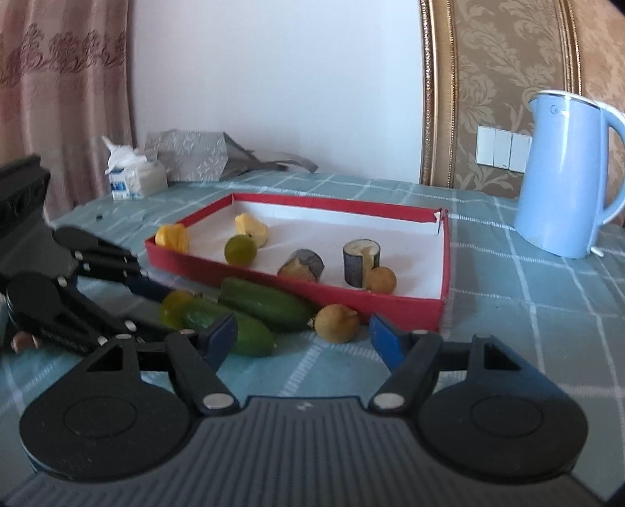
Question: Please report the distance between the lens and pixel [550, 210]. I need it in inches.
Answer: 12 in

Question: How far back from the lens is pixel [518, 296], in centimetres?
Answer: 23 cm

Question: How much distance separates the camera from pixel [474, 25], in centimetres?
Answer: 43 cm

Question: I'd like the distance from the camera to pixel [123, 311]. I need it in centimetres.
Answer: 24 cm

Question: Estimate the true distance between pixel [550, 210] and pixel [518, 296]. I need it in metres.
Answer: 0.18 m

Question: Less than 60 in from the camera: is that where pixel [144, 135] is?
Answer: yes

